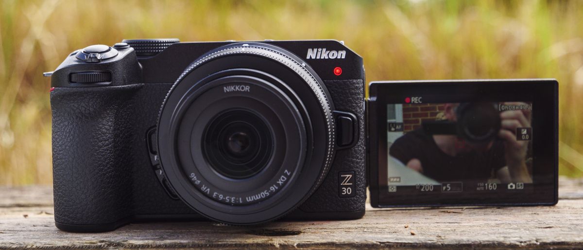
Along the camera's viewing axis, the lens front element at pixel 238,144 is 304 millimetres out.
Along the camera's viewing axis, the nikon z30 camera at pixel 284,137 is 292 millimetres out.
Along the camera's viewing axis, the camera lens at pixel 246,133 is 304 millimetres out.
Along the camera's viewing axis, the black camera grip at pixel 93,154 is 309 millimetres out.
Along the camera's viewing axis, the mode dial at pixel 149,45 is 325 millimetres out.
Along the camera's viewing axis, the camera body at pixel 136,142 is 325 millimetres out.
